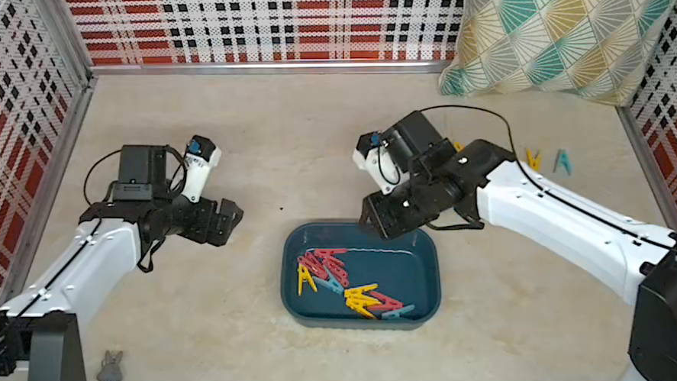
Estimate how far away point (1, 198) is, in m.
0.980
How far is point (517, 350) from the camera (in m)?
0.856
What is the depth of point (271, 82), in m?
1.234
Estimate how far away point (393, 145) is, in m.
0.698
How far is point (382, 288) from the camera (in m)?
0.913
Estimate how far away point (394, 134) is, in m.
0.694
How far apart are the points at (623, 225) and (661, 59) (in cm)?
76.8
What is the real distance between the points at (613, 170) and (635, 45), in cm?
23.8
